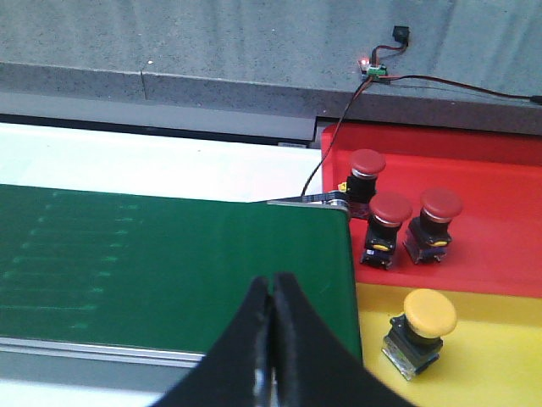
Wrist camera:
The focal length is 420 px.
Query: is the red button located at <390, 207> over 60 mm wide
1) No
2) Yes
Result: 1
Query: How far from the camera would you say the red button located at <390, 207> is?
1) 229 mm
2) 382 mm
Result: 2
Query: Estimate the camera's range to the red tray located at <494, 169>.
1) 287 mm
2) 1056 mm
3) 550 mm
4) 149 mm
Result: 3
